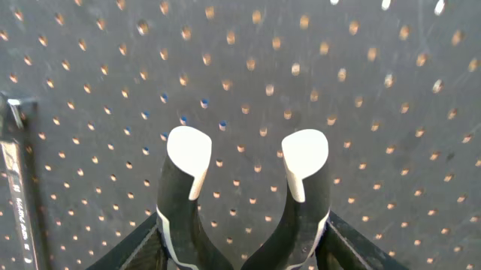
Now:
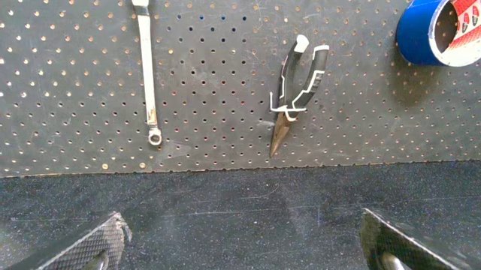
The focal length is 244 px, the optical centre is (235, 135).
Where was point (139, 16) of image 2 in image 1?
[4, 141]
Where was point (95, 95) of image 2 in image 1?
out of view
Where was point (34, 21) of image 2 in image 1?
out of view
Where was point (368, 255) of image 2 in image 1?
on the gripper
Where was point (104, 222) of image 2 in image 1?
on the gripper
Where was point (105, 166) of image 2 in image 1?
out of view
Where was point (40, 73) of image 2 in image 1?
out of view
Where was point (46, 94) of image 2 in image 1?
out of view
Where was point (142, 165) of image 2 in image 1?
out of view
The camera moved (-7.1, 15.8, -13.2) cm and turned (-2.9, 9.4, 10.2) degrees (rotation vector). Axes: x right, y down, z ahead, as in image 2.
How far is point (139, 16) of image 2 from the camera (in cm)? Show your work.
Same point in image 1: (4, 141)
Lens distortion: small
With the camera's turn undone = (4, 141) rotated by (2.9, -9.4, -10.2) degrees = (-80, 181)
Disparity in x = -80 - 139 = -219 px
Pixels from centre = -80 - 235 = -315 px
Depth = (focal length × move right - pixels from centre × move ahead) / disparity = (244 × (-7.1) - (-315) × (-13.2)) / (-219) = (-1732.4 - 4158) / (-219) = -5890.4 / (-219) = 26.9 cm
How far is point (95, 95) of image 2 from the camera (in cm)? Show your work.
Same point in image 1: out of view, so can't triangulate
Depth by eye ≈ 30.9 cm
